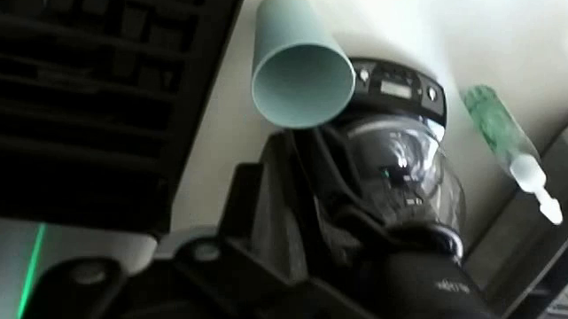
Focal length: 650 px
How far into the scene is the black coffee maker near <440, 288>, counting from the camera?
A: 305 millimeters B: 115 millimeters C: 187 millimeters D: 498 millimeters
D: 498 millimeters
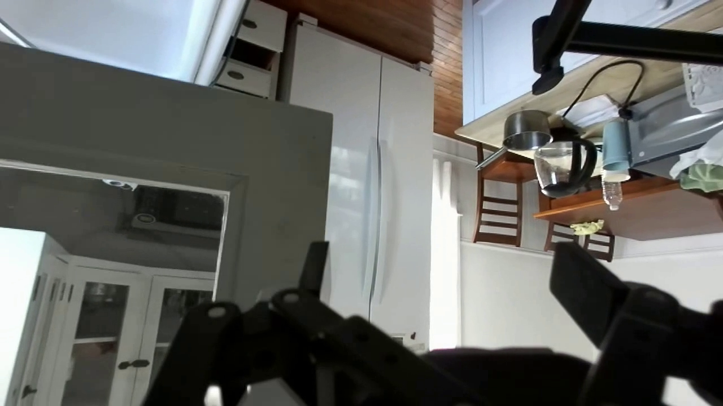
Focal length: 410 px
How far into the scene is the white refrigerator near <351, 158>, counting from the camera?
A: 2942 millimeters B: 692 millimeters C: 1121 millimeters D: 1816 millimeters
D: 1816 millimeters
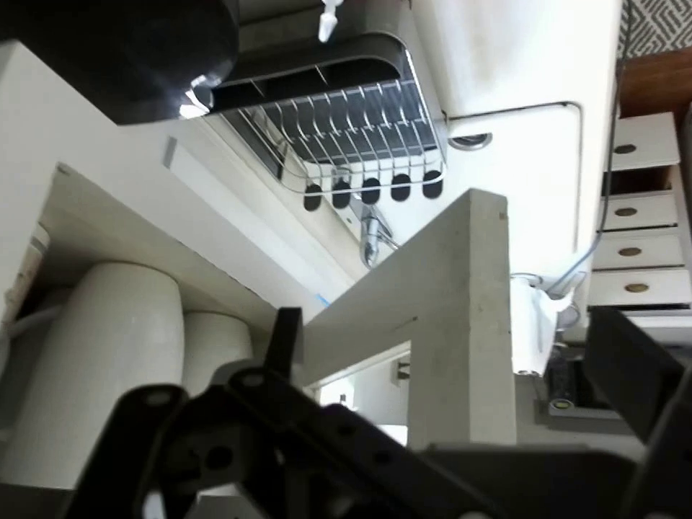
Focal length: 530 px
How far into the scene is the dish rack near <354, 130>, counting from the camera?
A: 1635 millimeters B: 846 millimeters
B: 846 millimeters
